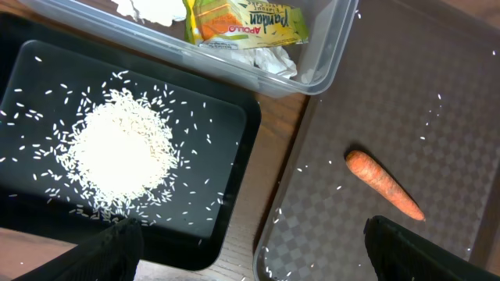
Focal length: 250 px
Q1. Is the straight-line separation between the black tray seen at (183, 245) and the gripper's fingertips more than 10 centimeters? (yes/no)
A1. Yes

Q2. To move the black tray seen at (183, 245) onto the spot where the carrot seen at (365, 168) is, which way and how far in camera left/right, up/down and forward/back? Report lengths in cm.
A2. Right 20.7 centimeters, up 8.6 centimeters and forward 0.6 centimeters

